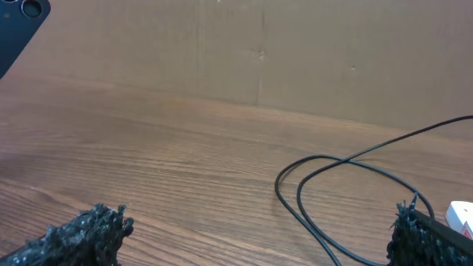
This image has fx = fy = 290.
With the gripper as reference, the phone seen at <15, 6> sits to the left.
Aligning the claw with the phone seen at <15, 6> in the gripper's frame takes 6.8 inches left and 2.4 inches up.
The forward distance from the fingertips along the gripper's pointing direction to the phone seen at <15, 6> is 5.5 inches.
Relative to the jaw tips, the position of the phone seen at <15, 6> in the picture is higher.
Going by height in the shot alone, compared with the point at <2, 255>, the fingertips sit higher.
